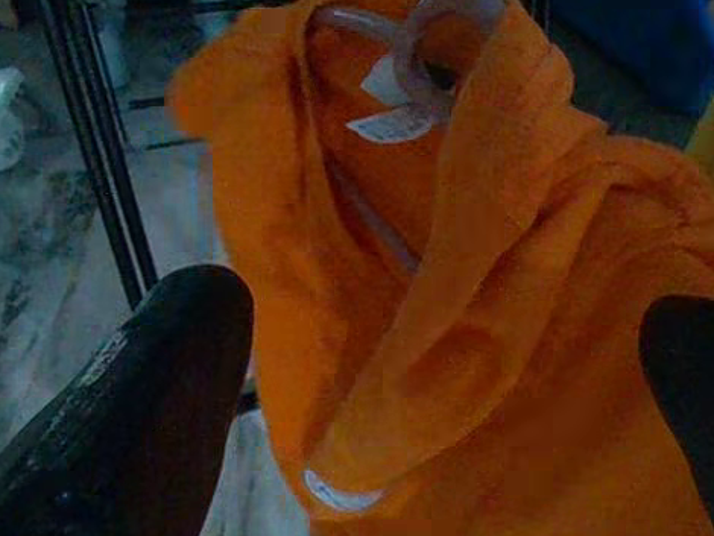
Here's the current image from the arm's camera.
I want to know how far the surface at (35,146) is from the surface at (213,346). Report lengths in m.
Just about 1.206 metres.
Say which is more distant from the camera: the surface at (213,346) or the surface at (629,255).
The surface at (629,255) is further.
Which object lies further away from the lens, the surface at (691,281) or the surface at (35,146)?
It would be the surface at (35,146).
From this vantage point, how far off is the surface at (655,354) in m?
Close to 0.094 metres.
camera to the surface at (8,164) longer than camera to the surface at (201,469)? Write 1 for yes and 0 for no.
1
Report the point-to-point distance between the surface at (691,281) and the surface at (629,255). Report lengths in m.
Straight line: 0.014 metres.
